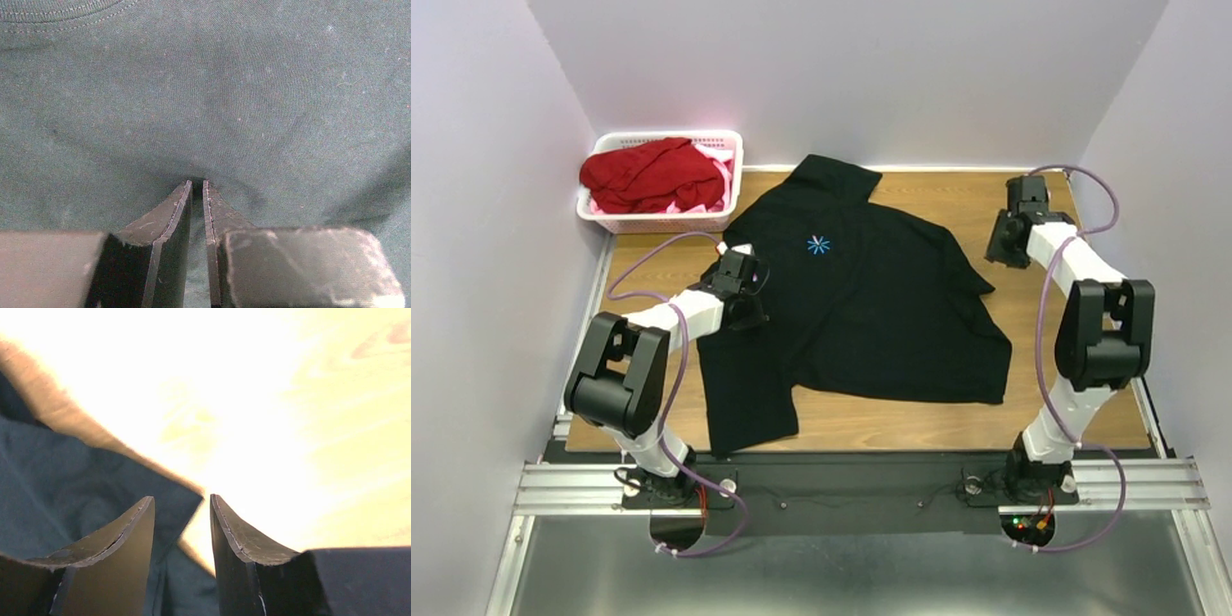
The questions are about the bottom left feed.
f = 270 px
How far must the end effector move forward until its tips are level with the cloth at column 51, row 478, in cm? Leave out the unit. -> 5.4
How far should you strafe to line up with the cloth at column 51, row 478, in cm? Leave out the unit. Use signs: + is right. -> -10.8
